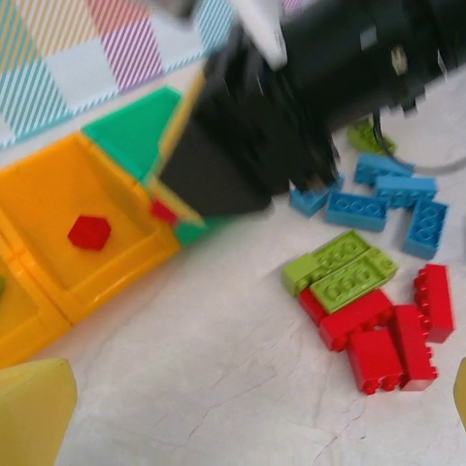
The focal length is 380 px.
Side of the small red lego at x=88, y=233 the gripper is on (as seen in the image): right
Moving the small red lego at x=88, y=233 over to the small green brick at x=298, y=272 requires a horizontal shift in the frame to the right.
